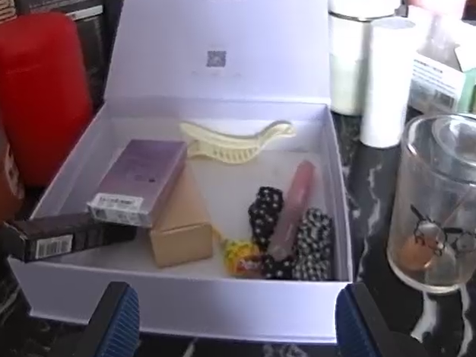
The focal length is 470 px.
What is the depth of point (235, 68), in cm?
45.1
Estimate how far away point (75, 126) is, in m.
0.42
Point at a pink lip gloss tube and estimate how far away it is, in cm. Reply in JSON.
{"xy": [299, 189], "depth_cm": 39.0}
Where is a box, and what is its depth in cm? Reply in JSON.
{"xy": [181, 238], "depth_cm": 33.3}
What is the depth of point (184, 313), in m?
0.29
